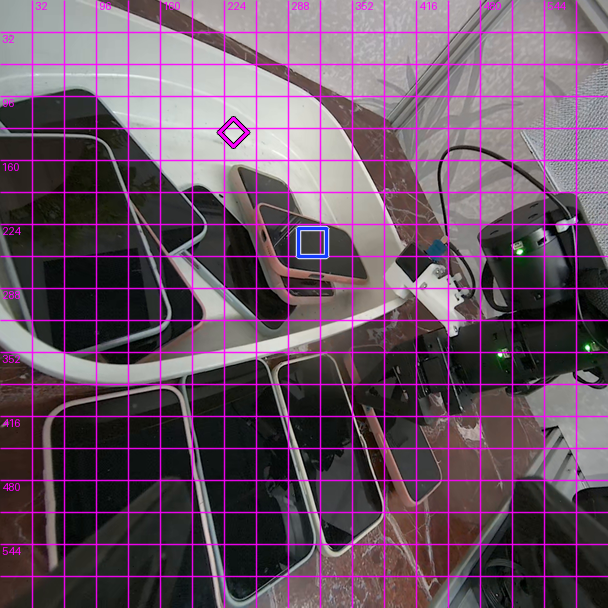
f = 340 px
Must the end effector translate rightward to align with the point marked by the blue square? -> no
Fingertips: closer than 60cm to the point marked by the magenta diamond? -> yes
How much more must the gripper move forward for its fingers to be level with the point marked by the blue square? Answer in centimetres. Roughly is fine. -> 29cm
